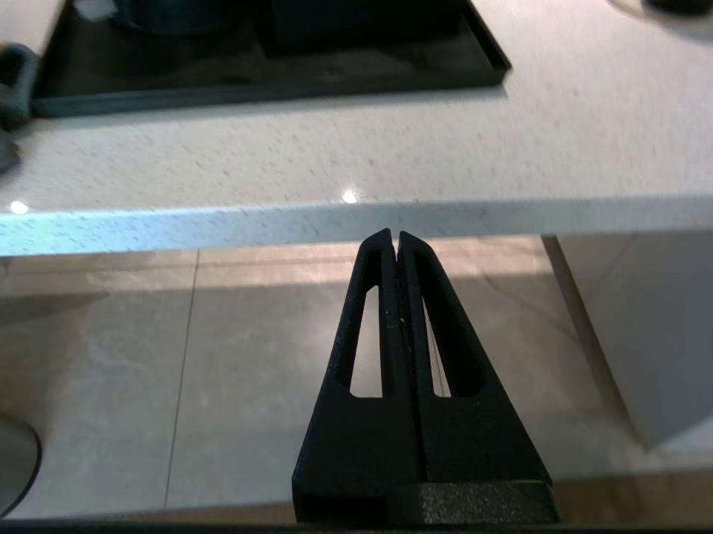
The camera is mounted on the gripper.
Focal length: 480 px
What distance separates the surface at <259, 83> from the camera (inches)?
14.7 in
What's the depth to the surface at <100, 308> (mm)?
1270 mm
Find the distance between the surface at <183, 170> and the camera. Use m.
0.335 m
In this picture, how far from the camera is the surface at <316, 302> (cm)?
130.1 cm
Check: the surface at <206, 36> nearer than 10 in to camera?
no
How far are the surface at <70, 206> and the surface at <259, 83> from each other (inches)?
6.4 in
